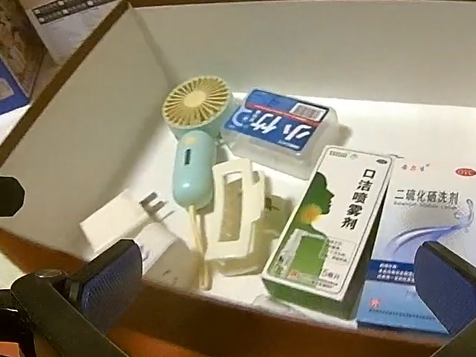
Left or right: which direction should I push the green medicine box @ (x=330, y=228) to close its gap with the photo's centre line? left
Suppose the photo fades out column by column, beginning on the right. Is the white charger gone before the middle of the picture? no
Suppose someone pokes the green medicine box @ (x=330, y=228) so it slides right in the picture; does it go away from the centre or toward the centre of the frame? away from the centre
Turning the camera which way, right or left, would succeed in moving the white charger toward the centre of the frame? left
